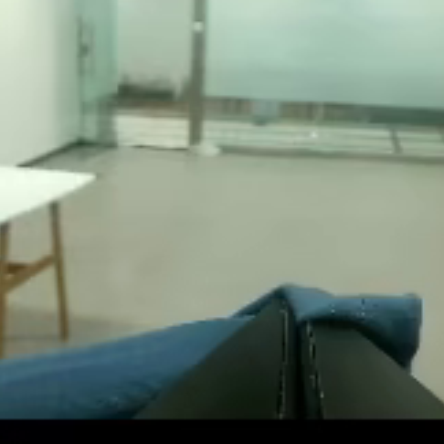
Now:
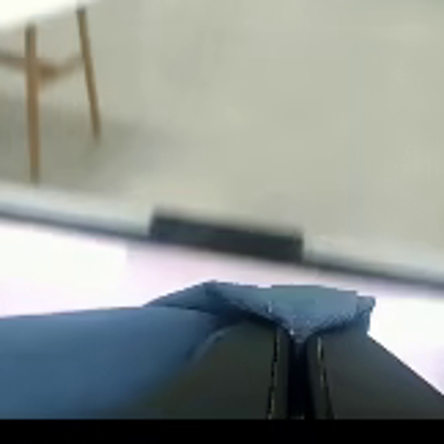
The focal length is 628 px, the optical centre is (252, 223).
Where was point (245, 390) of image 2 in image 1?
on the gripper
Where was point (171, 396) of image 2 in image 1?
on the gripper
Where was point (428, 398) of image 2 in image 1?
on the gripper
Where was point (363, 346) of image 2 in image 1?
on the gripper
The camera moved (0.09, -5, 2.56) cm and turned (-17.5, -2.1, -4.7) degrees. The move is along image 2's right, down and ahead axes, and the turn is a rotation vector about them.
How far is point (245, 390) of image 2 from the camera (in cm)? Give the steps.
Same point in image 1: it moves with the camera, so can't triangulate
Estimated depth ≈ 11.1 cm
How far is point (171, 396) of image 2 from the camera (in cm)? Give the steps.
Same point in image 1: it moves with the camera, so can't triangulate
Estimated depth ≈ 10.7 cm
